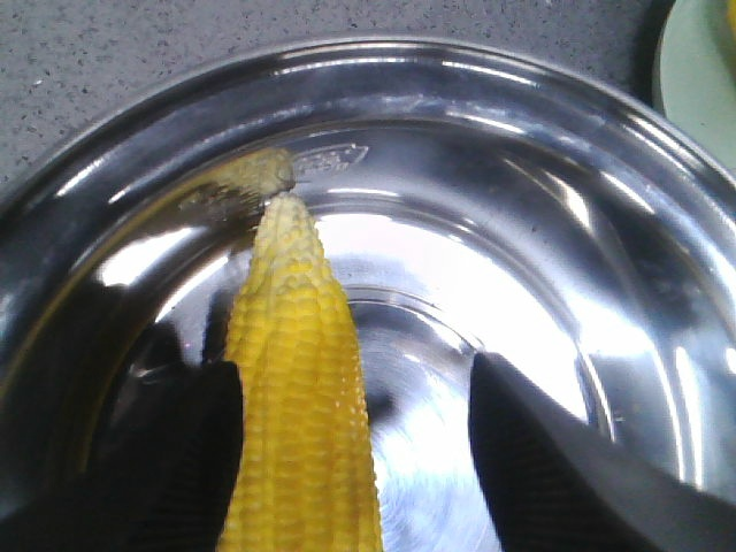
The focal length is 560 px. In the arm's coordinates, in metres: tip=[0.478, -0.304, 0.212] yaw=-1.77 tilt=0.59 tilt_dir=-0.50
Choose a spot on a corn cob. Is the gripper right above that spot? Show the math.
Corn cob: at (305, 497)
Going straight down, the gripper lands at: (326, 384)
Gap right in the picture: about -0.006 m
Gap up in the picture: about -0.028 m
Picture right, in the arm's axes = (cos(yaw), sin(yaw)) = (cos(-1.77), sin(-1.77)) = (-0.198, -0.980)
Picture up, in the arm's axes = (-sin(yaw), cos(yaw)) = (0.980, -0.198)
Move = gap right * picture right + gap up * picture up = -0.006 * (-0.198, -0.980) + (-0.028) * (0.980, -0.198) = (-0.026, 0.011) m
New position = tip + move = (0.478, -0.304) + (-0.026, 0.011) = (0.452, -0.293) m
Distance to move = sqrt((-0.026)^2 + 0.011^2) = 0.028 m
Lined up (within 0.02 m)? 0.028 >= 0.02, so no
